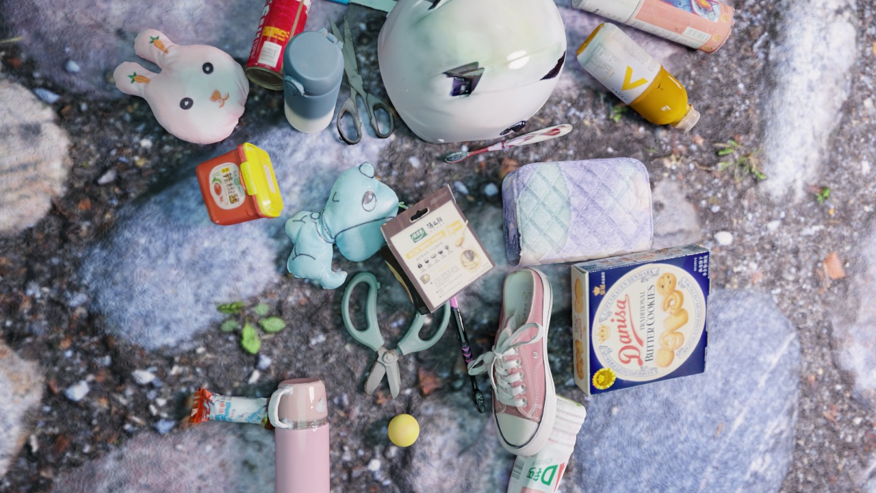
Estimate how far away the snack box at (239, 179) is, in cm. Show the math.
Opposite edges: (244, 142), (266, 218)
True span across the view ≈ 9.6 cm
Apparent span = √((266 - 244)² + (218 - 142)²) = 79 px
Focal length ≈ 630 px
Depth = focal length × true span / apparent span = 630 × 9.6 / 79 = 76.6 cm
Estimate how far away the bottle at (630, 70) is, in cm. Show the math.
Opposite edges: (588, 35), (693, 126)
True span across the view ≈ 19.3 cm
Apparent span = √((693 - 588)² + (126 - 35)²) = 139 px
Depth = focal length × true span / apparent span = 630 × 19.3 / 139 = 87.5 cm
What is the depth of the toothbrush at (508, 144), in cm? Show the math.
Opposite edges: (444, 161), (572, 127)
True span across the view ≈ 18.1 cm
Apparent span = √((572 - 444)² + (161 - 127)²) = 132 px
Depth = focal length × true span / apparent span = 630 × 18.1 / 132 = 86.4 cm
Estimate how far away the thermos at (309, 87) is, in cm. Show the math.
Opposite edges: (313, 31), (313, 133)
True span across the view ≈ 11.6 cm
Apparent span = 133 - 31 = 102 px
Depth = focal length × true span / apparent span = 630 × 11.6 / 102 = 71.6 cm
